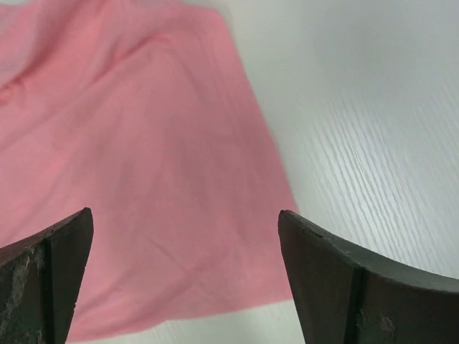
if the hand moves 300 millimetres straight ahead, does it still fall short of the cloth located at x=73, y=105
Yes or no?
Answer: no
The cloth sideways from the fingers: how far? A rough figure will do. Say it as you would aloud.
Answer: left: one hundred one millimetres
